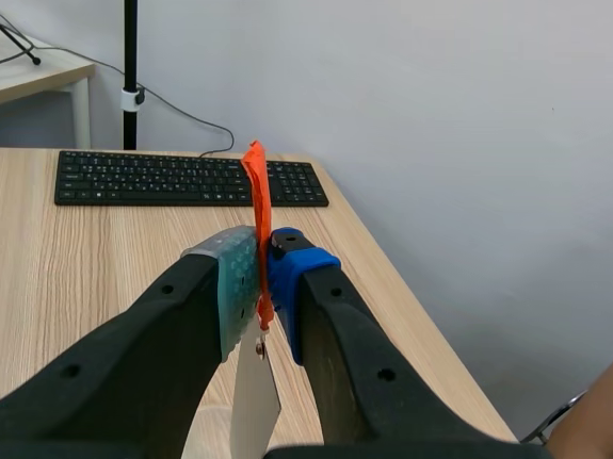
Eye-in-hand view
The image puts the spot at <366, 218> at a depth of 88 cm.
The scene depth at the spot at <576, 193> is 71 cm.
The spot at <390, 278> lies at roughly 63 cm from the camera.
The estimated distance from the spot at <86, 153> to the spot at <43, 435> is 67 cm.
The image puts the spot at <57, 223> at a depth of 54 cm.
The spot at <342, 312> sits 8 cm from the camera.
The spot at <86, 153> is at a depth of 63 cm.
